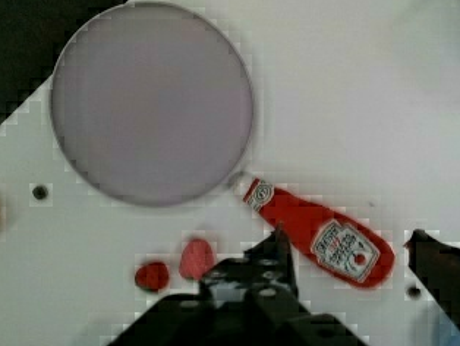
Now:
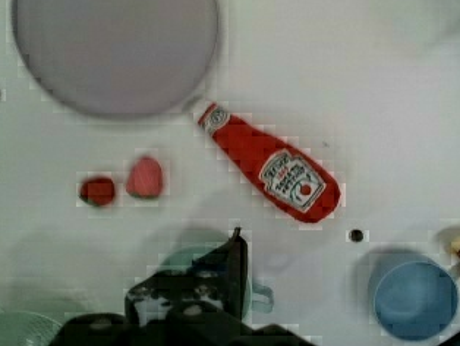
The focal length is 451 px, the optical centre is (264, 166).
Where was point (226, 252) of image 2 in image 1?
on the gripper
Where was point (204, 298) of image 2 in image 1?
on the gripper
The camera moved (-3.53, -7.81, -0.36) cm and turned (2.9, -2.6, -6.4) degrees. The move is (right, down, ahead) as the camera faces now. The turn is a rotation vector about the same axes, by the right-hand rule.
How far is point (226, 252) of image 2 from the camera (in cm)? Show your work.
Match in image 1: it moves with the camera, so can't triangulate
Depth by eye ≈ 13.6 cm
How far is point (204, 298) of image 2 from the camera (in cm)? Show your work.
Match in image 1: it moves with the camera, so can't triangulate
Depth by eye ≈ 10.9 cm
